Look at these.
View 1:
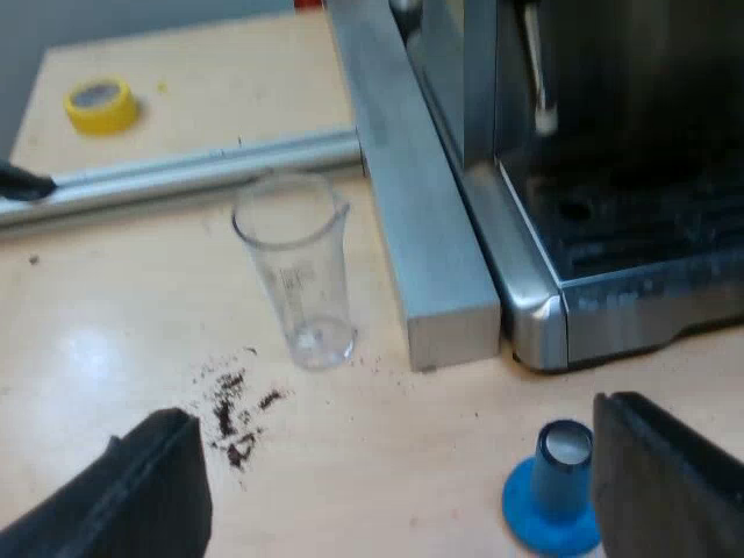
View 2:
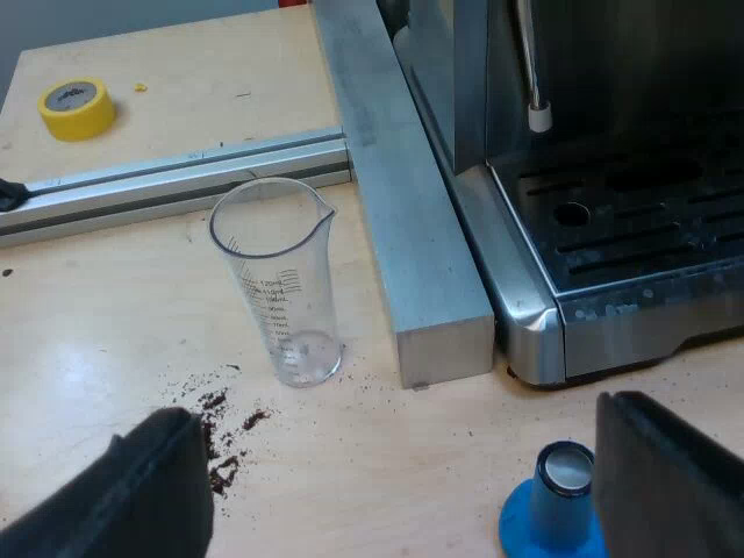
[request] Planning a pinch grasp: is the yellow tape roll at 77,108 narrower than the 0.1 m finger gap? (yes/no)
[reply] yes
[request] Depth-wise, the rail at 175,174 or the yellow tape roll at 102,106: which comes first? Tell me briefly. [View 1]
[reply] The rail is nearer.
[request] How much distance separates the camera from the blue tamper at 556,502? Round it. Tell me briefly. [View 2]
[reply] About 0.27 m from the camera.
